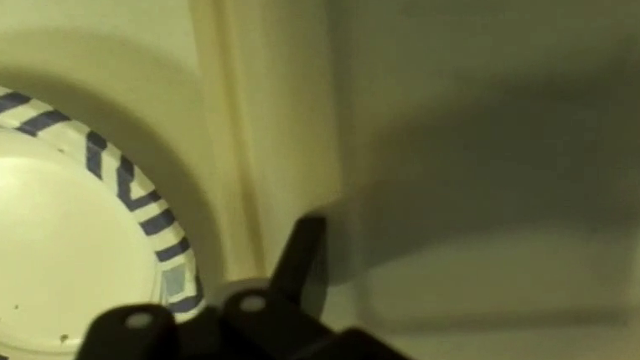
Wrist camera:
depth at the patterned paper plate @ <35, 241>:
9.8 inches.
